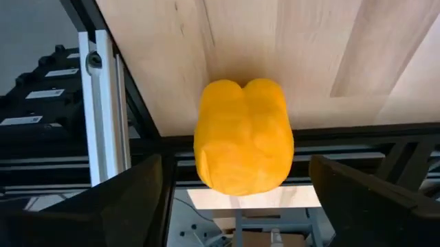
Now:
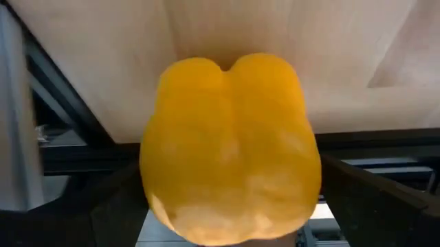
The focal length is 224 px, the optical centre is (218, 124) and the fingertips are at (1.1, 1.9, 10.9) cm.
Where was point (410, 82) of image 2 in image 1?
[356, 94]
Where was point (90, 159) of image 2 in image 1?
[144, 148]
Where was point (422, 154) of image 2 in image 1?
[373, 142]
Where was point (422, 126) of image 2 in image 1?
[371, 124]
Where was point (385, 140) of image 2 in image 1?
[347, 133]
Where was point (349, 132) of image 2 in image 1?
[321, 128]
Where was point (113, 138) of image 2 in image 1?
[160, 133]
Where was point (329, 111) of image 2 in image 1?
[304, 113]
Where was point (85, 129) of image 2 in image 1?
[143, 126]
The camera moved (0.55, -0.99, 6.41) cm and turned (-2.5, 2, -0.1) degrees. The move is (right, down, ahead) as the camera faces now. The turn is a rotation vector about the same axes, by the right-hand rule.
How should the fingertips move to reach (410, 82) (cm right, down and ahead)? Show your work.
Match in image 1: (356, 94)
Lens distortion: small
Corrected for the turn = (356, 94) rotated by (2.5, -2, 0.1) degrees = (346, 85)
Shift in x = 346 - 410 = -64 px
Pixels from centre = 346 - 218 = 128 px
Depth = (focal length · move right - pixels from centre · move ahead) / shift = (224 · 0.55 - 128 · 6.41) / (-64) = (123.2 - 820.48) / (-64) = -697.28 / (-64) = 10.9 cm
Right of the camera ≈ 9.5 cm
Down from the camera ≈ -2.1 cm
From the fingertips = (right, down, depth) - fingertips = (9.5, -2.1, 10.9) - (1.1, 1.9, 10.9) = (8.4, -4.0, 0.0) cm
Between the fingers? no
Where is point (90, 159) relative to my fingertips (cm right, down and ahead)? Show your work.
Match in image 1: (144, 148)
Lens distortion: small
Corrected for the turn = (144, 148) rotated by (2.5, -2, 0.1) degrees = (135, 138)
Shift in x = 135 - 90 = 45 px
Pixels from centre = 135 - 218 = -83 px
Depth = (focal length · move right - pixels from centre · move ahead) / shift = (224 · 0.55 - (-83) · 6.41) / 45 = (123.2 - (-532.03)) / 45 = 655.23 / 45 = 14.6 cm
Right of the camera = (x - centre x) · depth / focal length = (90 - 218) · 14.6 / 224 = -8.3 cm
Down from the camera = (y - centre y) · depth / focal length = (159 - 124) · 14.6 / 224 = 2.3 cm
From the fingertips = (right, down, depth) - fingertips = (-8.3, 2.3, 14.6) - (1.1, 1.9, 10.9) = (-9.4, 0.4, 3.7) cm
Between the fingers? no
